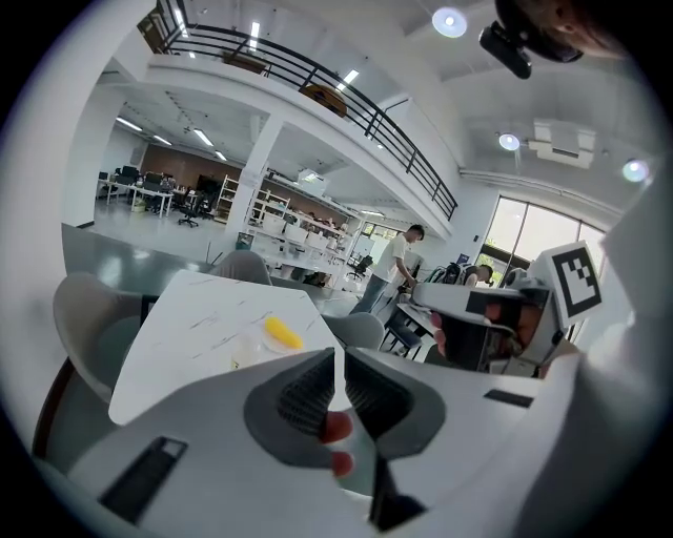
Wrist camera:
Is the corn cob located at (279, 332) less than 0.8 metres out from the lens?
Yep
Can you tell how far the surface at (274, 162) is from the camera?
Approx. 4.00 metres
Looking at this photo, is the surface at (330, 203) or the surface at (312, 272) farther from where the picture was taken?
The surface at (312, 272)
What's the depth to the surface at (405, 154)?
Approx. 2.81 metres
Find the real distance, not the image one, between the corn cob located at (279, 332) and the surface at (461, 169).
Approx. 6.24 metres
